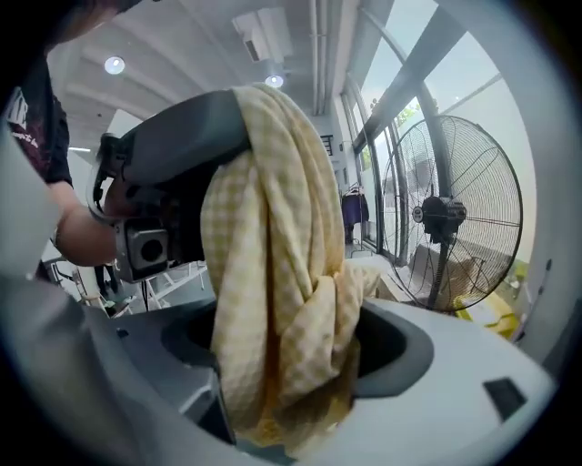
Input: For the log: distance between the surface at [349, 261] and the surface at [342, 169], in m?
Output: 2.74 m
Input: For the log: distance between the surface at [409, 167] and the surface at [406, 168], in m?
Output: 0.09 m
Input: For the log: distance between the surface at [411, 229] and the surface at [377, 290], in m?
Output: 1.16 m
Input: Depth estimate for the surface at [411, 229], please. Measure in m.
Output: 1.53 m
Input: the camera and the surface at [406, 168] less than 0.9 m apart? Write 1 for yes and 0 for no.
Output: 0
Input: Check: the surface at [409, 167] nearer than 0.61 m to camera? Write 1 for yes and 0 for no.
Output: 0
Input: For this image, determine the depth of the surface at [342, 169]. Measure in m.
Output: 3.72 m
